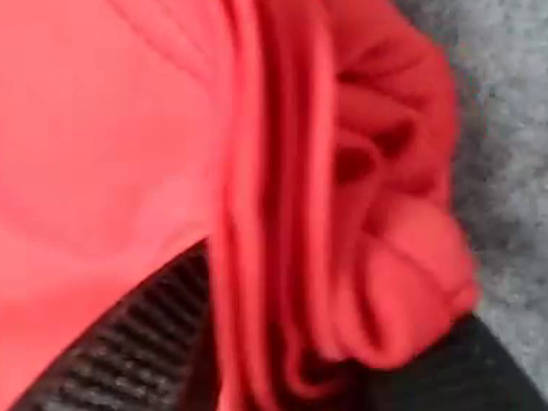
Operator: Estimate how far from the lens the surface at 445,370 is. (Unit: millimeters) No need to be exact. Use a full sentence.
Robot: The distance from the camera to the surface at 445,370 is 94 millimetres.
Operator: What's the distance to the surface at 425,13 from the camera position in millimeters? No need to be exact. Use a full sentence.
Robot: Relative to the camera, the surface at 425,13 sits at a depth of 103 millimetres.
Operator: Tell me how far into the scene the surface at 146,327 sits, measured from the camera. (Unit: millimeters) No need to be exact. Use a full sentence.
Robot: The picture puts the surface at 146,327 at a depth of 104 millimetres.
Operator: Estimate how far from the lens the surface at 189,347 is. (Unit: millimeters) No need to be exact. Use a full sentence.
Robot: The distance from the camera to the surface at 189,347 comes out to 100 millimetres.
